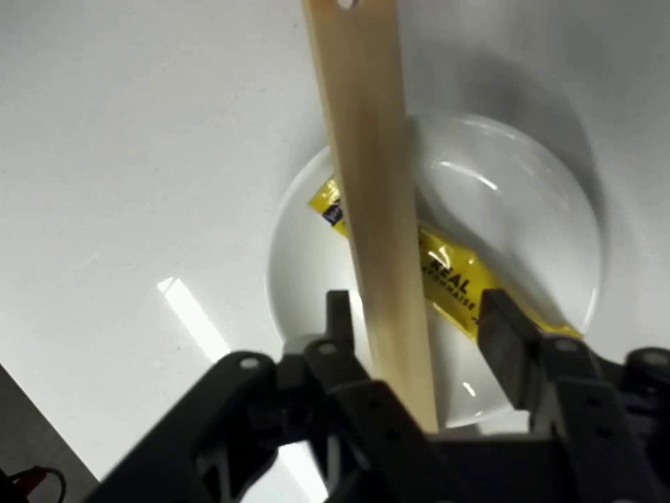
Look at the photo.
> How much distance separates the camera from the point at (193, 111) in mm? Leave out the unit.
190
> I'd like to know how much farther the point at (664, 263) is than the point at (396, 439) from where the camera is. In mm, please. Leave out the unit.
102
> Say the depth of the yellow packet located at (451, 283). In mm, please. Leave out the unit.
181
